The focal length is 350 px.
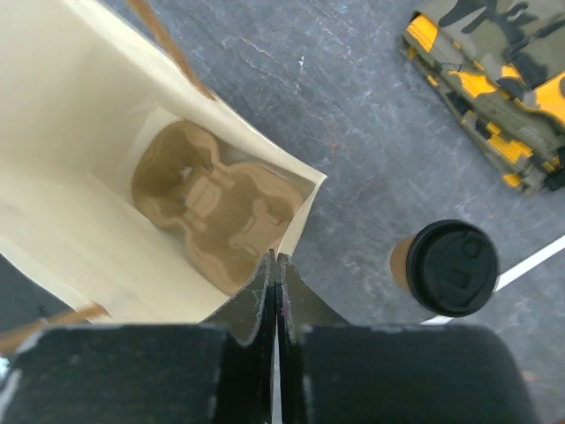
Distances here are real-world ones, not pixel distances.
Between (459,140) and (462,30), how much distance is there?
0.126 m

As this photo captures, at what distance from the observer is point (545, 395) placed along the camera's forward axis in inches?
1.18

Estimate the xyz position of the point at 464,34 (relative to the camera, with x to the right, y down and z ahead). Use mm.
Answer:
(213, -206, 395)

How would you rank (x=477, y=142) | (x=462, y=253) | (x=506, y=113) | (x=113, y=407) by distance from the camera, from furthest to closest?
(x=477, y=142) > (x=506, y=113) > (x=462, y=253) > (x=113, y=407)

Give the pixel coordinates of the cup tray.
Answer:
(212,208)

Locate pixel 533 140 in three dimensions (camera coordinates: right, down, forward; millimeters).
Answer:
(291, -83, 393)

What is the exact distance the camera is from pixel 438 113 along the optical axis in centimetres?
43.2

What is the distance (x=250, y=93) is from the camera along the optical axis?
423 millimetres

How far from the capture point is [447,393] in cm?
3.0

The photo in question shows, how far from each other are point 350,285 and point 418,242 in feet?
0.375

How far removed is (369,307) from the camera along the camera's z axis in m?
0.404

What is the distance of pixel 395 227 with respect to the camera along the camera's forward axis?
1.362 ft

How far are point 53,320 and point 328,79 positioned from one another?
428mm

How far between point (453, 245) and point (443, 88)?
21.6 cm

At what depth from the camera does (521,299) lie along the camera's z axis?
1.359ft

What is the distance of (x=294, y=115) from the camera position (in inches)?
16.64

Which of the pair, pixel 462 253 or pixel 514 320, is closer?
pixel 462 253

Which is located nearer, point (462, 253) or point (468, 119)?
point (462, 253)
